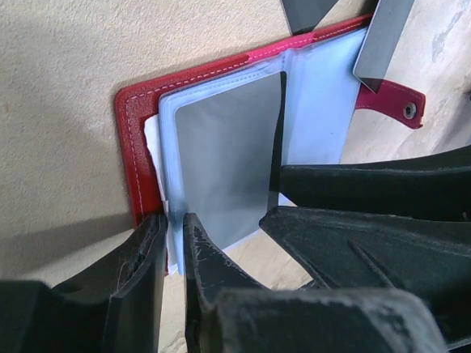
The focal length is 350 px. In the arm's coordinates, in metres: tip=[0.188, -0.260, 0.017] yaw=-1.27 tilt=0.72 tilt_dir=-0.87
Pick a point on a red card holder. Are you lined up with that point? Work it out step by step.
Red card holder: pixel (397, 101)
Spot straight below the gripper: (159, 207)
Gap right in the image ≈ 0.146 m
Gap up in the image ≈ 0.023 m
Image right, in the arm's axes = (cos(yaw), sin(yaw)) = (cos(-1.27), sin(-1.27)) = (0.296, -0.955)
Image up, in the arm's axes = (-sin(yaw), cos(yaw)) = (0.955, 0.296)
Move = gap right × image right + gap up × image up = 0.146 × (0.296, -0.955) + 0.023 × (0.955, 0.296) = (0.065, -0.133) m
Target = tip + move = (0.188, -0.260) + (0.065, -0.133) = (0.253, -0.393) m
Length of the move = √(0.065² + (-0.133)²) = 0.148 m
Lined up (within 0.02 m)? 0.148 ≥ 0.02, so no
